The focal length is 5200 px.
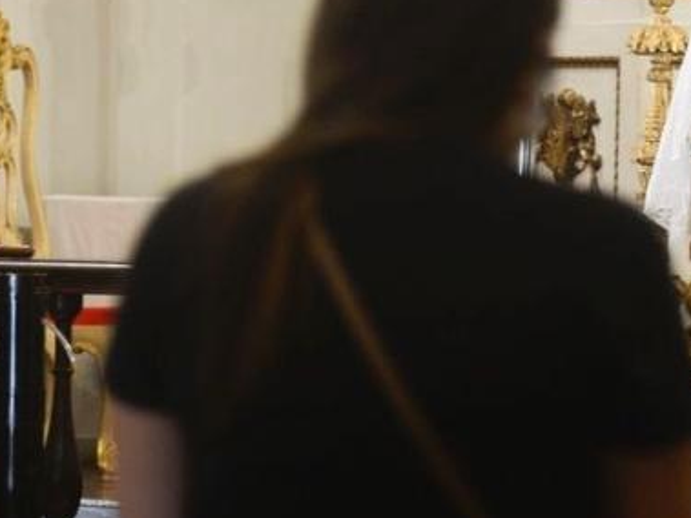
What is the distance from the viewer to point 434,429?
3.63 m

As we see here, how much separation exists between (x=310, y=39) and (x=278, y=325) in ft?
0.84

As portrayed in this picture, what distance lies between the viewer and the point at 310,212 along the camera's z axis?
363 centimetres

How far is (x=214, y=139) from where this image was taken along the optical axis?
19326 millimetres

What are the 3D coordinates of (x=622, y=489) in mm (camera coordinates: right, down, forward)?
(203, 169, 3812)

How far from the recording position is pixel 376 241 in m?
3.65

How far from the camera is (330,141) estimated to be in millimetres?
3669

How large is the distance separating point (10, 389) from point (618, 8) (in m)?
9.44

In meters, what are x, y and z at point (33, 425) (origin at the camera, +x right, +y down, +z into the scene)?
(-0.55, 0.29, 9.14)

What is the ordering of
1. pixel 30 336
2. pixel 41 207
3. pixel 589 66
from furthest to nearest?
pixel 589 66 > pixel 41 207 > pixel 30 336

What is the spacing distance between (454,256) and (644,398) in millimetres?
194

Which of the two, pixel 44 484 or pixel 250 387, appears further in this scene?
pixel 44 484

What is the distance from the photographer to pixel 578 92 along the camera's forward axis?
60.1ft

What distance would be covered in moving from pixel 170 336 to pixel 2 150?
1094cm

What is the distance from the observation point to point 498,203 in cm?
369

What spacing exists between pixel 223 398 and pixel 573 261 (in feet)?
0.87

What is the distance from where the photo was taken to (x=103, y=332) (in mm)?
14935

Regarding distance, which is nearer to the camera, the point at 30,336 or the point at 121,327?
the point at 121,327

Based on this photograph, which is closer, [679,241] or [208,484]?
[208,484]

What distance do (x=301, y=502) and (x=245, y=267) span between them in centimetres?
17

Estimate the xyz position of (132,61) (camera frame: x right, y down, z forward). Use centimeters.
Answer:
(-77, -72, 1889)

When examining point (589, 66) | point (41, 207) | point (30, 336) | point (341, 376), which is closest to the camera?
point (341, 376)

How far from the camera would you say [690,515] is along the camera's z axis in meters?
3.84
